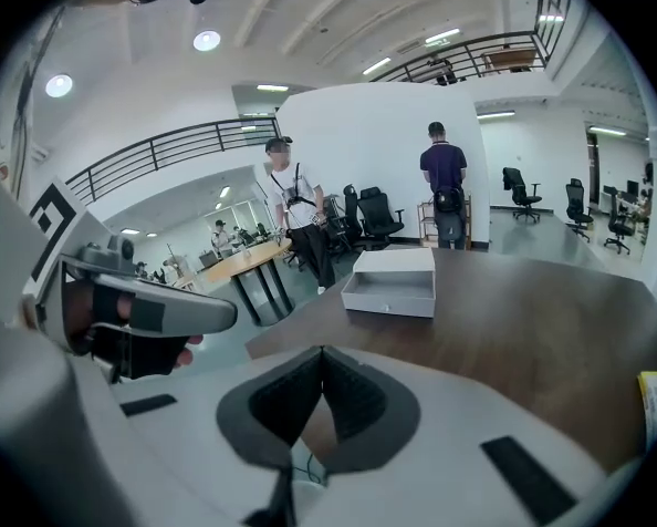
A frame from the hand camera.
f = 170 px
Between the spot at pixel (392, 202) and the spot at pixel (414, 128), what's the distance in centimeters? Round it. It's about 115 centimeters.
Report the depth value at the spot at pixel (396, 295). Report lengths in centimeters. Round it. About 47 centimeters.
Can you tell how far the spot at pixel (445, 230) is from the camera in centimeters? Round it. Somewhere near 156 centimeters.
Can you tell if the spot at pixel (310, 126) is more than 100 centimeters away from the camera? Yes.
What is the Euclidean distance between the spot at pixel (310, 126) and the spot at pixel (444, 243) in centimeters? Round it. They're about 324 centimeters apart.
